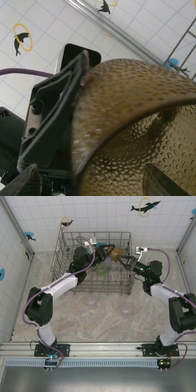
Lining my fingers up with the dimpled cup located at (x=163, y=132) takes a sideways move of 4.6 cm right.
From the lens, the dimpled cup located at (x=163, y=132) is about 12.8 cm away.
